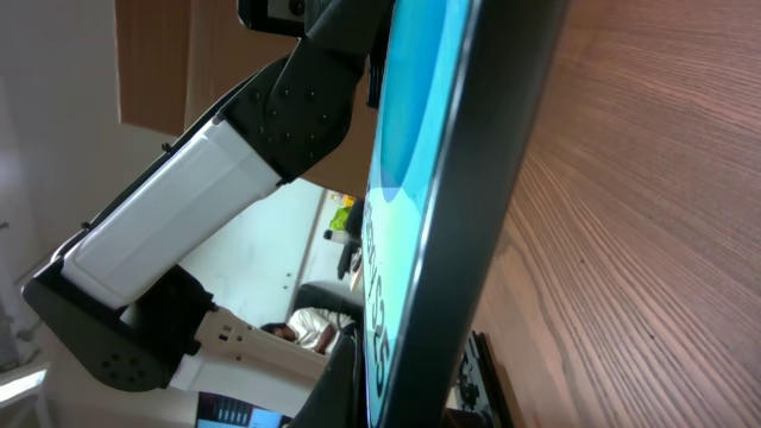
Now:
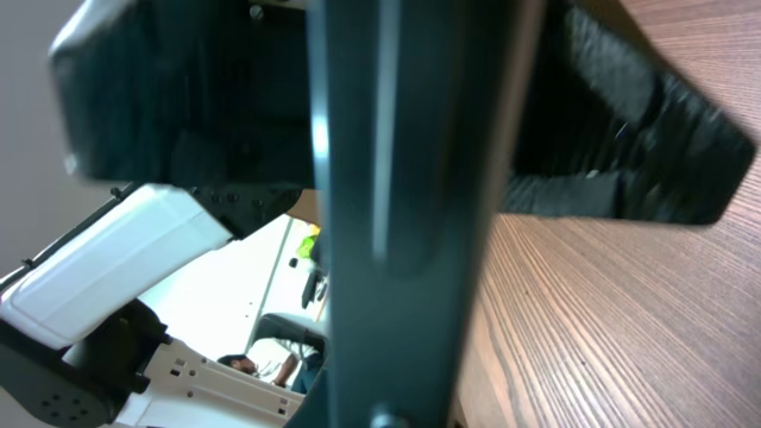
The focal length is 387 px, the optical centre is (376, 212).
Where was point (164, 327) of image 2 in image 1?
[210, 296]
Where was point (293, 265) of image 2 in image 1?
[327, 237]
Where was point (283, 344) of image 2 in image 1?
[321, 314]
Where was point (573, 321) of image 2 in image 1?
[639, 292]
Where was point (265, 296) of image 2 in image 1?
[302, 267]
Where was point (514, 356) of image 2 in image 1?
[568, 327]
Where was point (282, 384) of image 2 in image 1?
[322, 351]
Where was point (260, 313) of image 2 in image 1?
[298, 283]
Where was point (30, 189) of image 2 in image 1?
[79, 170]
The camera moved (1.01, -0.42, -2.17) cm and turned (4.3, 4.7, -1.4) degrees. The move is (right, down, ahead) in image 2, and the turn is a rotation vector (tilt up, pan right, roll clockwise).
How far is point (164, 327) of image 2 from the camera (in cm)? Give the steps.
Match in image 1: (210, 296)
Lens distortion: small
With the camera's turn undone = (210, 296) rotated by (-4.3, -4.7, 1.4) degrees = (165, 326)
Shift in x = 165 - 164 = 1 px, too small to triangulate
Estimated depth ≈ 35.3 cm
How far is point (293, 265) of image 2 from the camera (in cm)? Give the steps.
Match in image 1: (327, 237)
Lens distortion: small
With the camera's turn undone = (327, 237) rotated by (-4.3, -4.7, 1.4) degrees = (293, 265)
Shift in x = 293 - 293 = 0 px, too small to triangulate
Estimated depth ≈ 229.8 cm
